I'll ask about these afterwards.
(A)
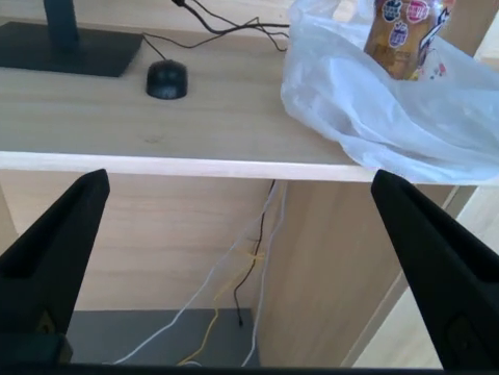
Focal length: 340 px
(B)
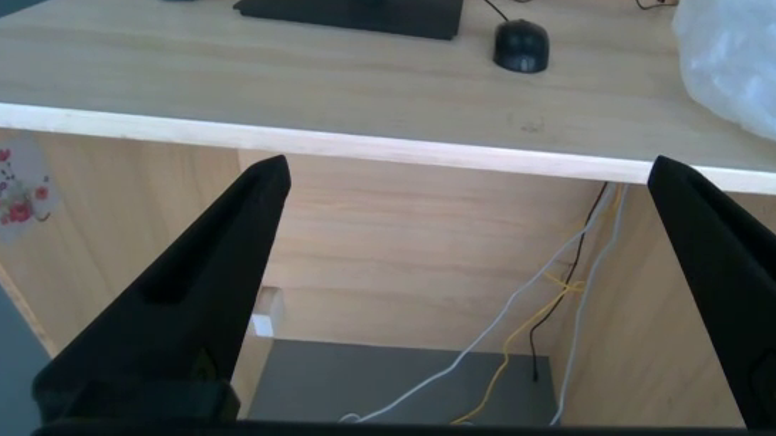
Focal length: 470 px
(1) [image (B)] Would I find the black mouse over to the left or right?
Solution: Right.
